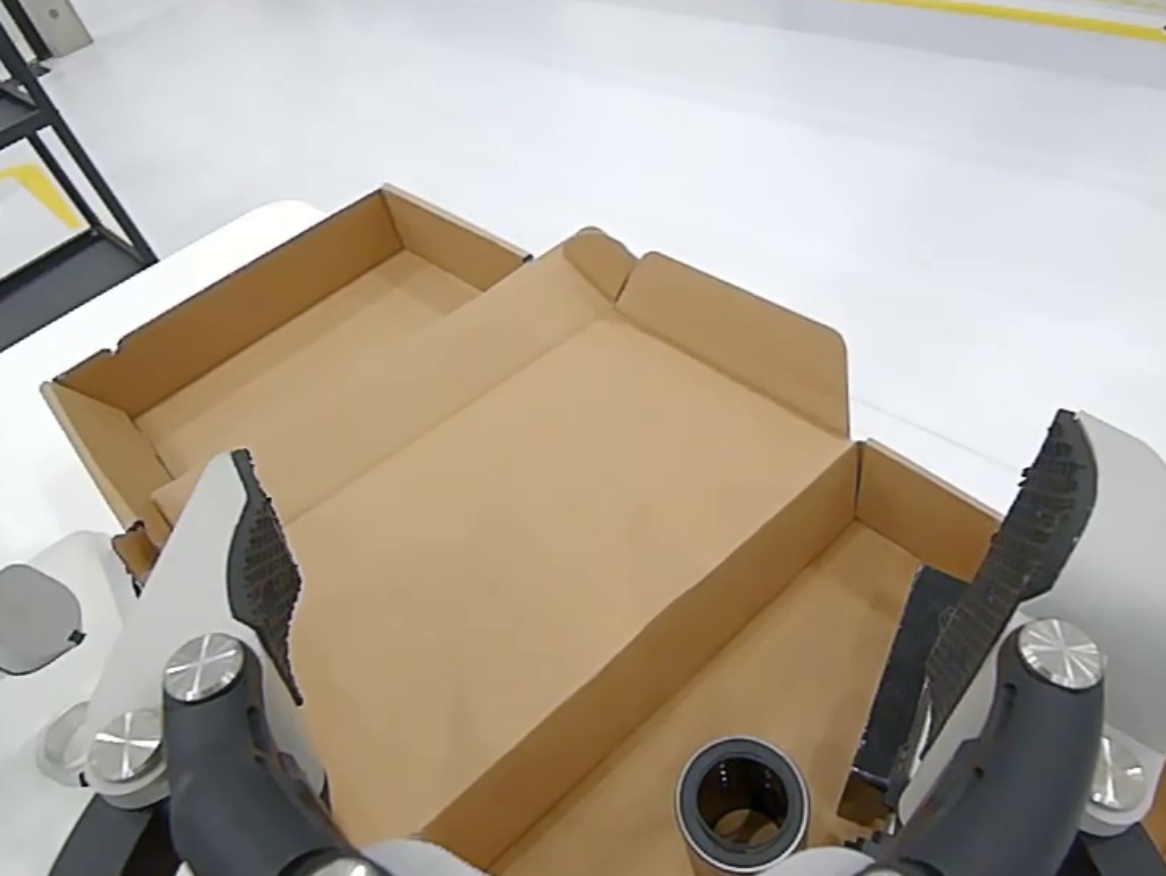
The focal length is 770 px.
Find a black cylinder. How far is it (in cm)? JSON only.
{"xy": [737, 808], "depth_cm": 32.7}
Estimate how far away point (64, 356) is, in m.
0.699
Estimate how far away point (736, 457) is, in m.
0.410
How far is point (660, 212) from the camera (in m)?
1.927
